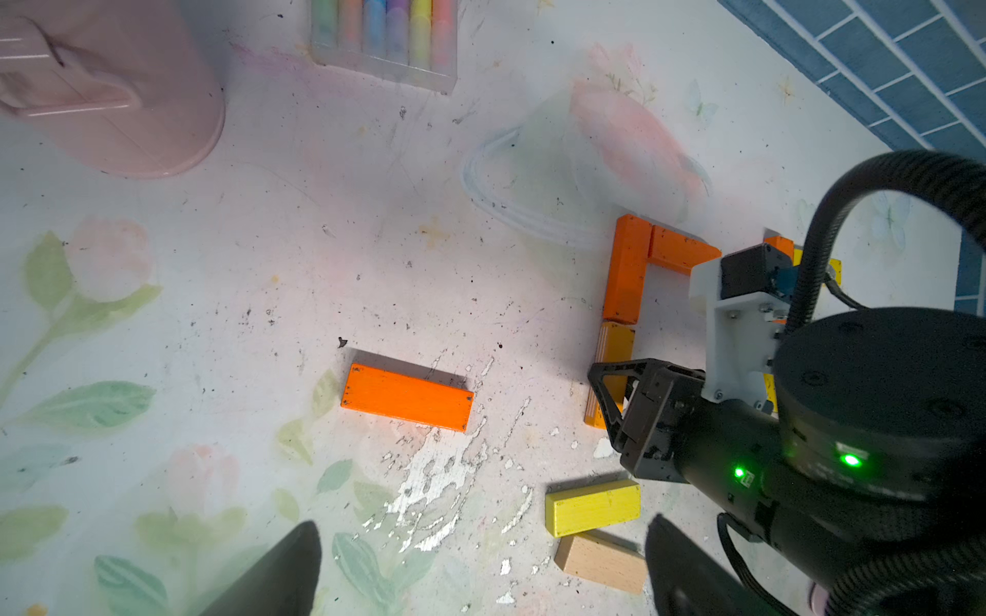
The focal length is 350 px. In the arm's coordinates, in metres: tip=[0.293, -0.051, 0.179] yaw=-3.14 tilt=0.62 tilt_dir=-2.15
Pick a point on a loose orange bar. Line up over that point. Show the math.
Loose orange bar: pixel (408, 398)
Spot straight below the gripper: (400, 415)
Offset right in the picture ≈ 0.005 m
Offset up in the picture ≈ 0.010 m
Picture right, in the arm's axes = (cos(yaw), sin(yaw)) = (cos(-3.14), sin(-3.14)) = (-1.000, -0.002)
Picture up, in the arm's axes = (-sin(yaw), cos(yaw)) = (0.002, -1.000)
Move = offset right · picture right + offset up · picture up = 0.005 · (-1.000, -0.002) + 0.010 · (0.002, -1.000) = (-0.005, -0.010) m
Target = tip + move = (0.293, -0.051) + (-0.005, -0.010) = (0.288, -0.061) m
Length of the move = √((-0.005)² + (-0.010)²) = 0.011 m
Lined up before moving (within 0.02 m)? 0.011 < 0.02, so yes
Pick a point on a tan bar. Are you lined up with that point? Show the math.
Tan bar: pixel (600, 562)
Spot straight below the gripper: (400, 415)
Offset right in the picture ≈ 0.168 m
Offset up in the picture ≈ -0.128 m
Picture right, in the arm's axes = (cos(yaw), sin(yaw)) = (cos(-3.14), sin(-3.14)) = (-1.000, -0.002)
Picture up, in the arm's axes = (-sin(yaw), cos(yaw)) = (0.002, -1.000)
Move = offset right · picture right + offset up · picture up = 0.168 · (-1.000, -0.002) + (-0.128) · (0.002, -1.000) = (-0.168, 0.128) m
Target = tip + move = (0.293, -0.051) + (-0.168, 0.128) = (0.125, 0.077) m
Length of the move = √((-0.168)² + 0.128²) = 0.211 m
Lined up (within 0.02 m)? 0.211 ≥ 0.02, so no
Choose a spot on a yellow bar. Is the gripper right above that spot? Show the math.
Yellow bar: pixel (592, 507)
Spot straight below the gripper: (400, 415)
Offset right in the picture ≈ 0.159 m
Offset up in the picture ≈ -0.083 m
Picture right, in the arm's axes = (cos(yaw), sin(yaw)) = (cos(-3.14), sin(-3.14)) = (-1.000, -0.002)
Picture up, in the arm's axes = (-sin(yaw), cos(yaw)) = (0.002, -1.000)
Move = offset right · picture right + offset up · picture up = 0.159 · (-1.000, -0.002) + (-0.083) · (0.002, -1.000) = (-0.159, 0.083) m
Target = tip + move = (0.293, -0.051) + (-0.159, 0.083) = (0.134, 0.032) m
Length of the move = √((-0.159)² + 0.083²) = 0.179 m
Lined up (within 0.02 m)? 0.179 ≥ 0.02, so no
